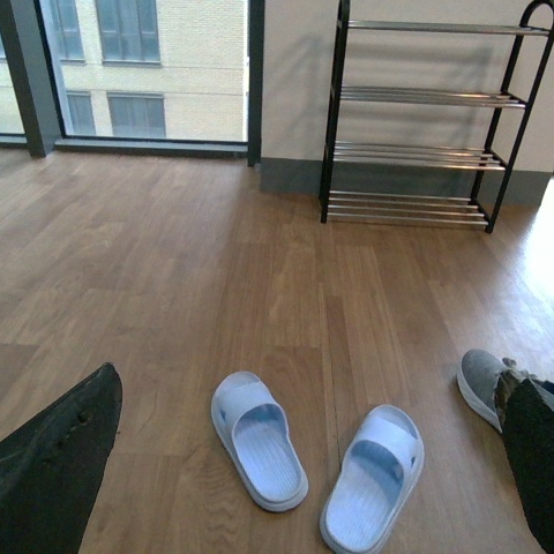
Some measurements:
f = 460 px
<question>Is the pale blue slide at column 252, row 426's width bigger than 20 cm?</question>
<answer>no</answer>
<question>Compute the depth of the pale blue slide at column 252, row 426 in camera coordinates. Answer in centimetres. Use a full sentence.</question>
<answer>From the look of it, the pale blue slide at column 252, row 426 is 66.3 cm from the camera.</answer>
